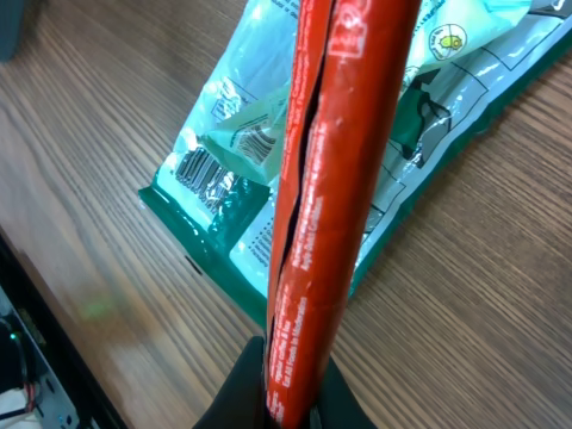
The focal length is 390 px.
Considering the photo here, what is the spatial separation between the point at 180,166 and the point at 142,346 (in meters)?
0.160

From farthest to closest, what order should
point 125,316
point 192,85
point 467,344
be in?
point 125,316
point 192,85
point 467,344

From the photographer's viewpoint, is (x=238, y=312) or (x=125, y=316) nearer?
(x=238, y=312)

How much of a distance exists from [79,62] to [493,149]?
0.300 meters

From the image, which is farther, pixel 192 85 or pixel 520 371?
pixel 192 85

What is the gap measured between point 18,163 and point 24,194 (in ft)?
0.100

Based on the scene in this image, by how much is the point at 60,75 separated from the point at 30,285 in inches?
8.29

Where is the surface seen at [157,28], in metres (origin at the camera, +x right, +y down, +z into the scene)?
(-0.083, -0.121, 0.250)

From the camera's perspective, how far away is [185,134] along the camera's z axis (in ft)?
0.726

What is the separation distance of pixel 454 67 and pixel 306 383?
0.132 m

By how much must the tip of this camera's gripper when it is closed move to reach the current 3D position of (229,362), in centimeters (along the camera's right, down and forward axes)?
(-3.7, 6.2, 15.8)

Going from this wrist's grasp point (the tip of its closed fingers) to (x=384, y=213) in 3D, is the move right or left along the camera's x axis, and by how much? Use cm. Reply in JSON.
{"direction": "right", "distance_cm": 4.3}

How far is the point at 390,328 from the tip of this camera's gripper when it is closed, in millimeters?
110

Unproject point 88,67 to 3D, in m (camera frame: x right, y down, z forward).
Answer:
(-0.151, -0.113, 0.295)

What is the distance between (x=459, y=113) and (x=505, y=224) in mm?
50

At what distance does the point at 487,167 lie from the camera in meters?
0.158

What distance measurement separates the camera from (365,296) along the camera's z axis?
19.5 cm

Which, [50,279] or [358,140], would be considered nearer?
[358,140]

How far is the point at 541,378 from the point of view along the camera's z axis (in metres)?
0.157

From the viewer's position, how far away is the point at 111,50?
0.910 ft

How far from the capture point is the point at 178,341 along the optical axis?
27.7 cm

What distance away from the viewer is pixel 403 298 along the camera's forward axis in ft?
0.605

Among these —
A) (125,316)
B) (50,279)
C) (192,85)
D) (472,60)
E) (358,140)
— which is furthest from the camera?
(50,279)

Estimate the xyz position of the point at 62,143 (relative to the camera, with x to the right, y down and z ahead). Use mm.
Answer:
(-190, -60, 328)

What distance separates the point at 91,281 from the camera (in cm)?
33.0

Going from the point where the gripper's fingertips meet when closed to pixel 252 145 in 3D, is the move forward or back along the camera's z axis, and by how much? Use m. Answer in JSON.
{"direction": "forward", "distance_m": 0.068}

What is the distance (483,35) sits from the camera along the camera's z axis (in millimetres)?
126
